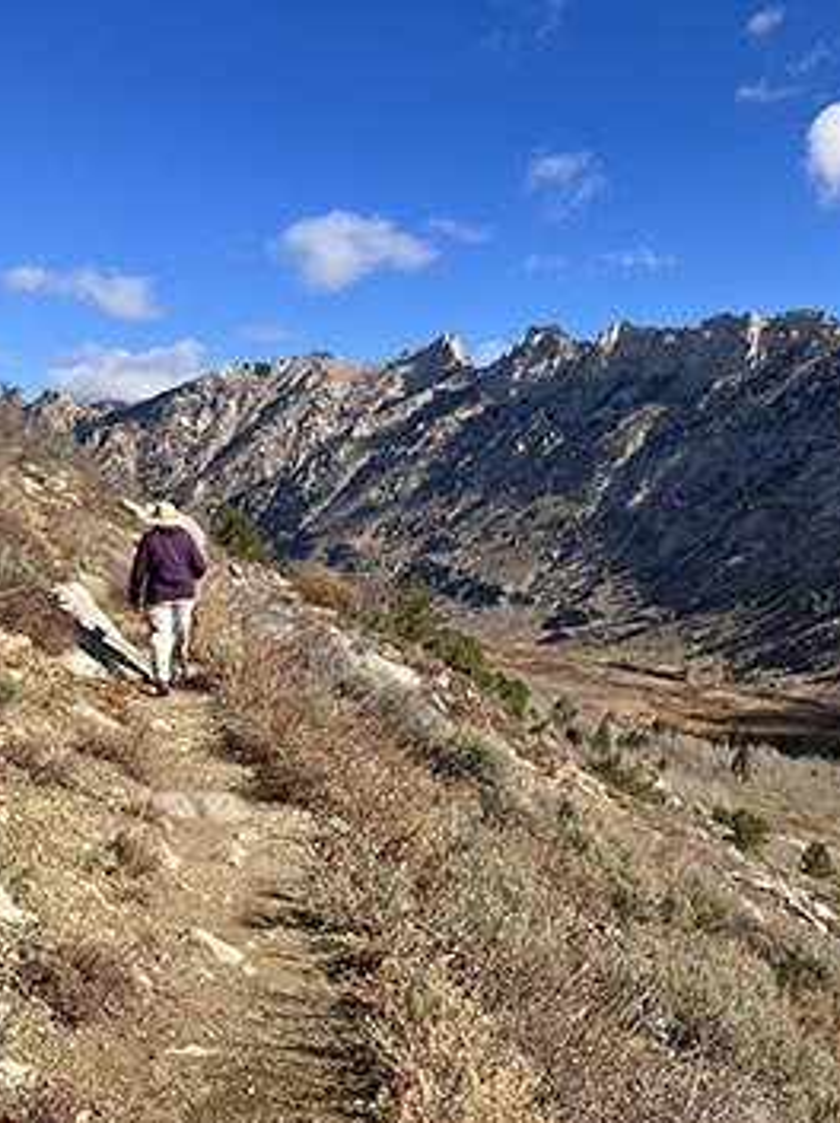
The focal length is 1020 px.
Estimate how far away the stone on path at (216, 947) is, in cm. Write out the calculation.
Endpoints: (188, 932), (242, 963)
Actual size ≈ 35.2 cm
Size in the image = √((242 - 188)² + (963 - 932)²) = 62 px
Distance = focal length · actual size / size in the image = 1020 · 35.2 / 62 = 579.1 cm
